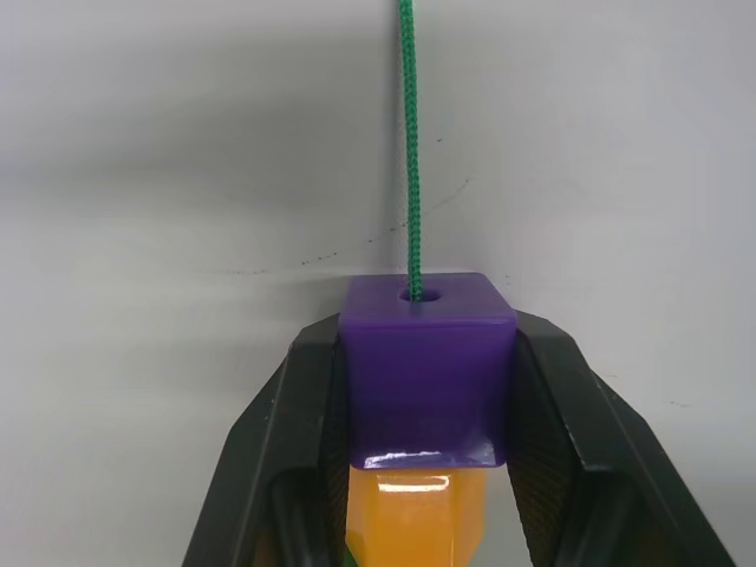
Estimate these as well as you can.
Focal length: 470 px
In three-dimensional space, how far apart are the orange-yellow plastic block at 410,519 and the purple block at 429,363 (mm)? 38
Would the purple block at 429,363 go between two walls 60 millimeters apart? Yes
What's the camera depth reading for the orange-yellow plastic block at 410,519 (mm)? 92
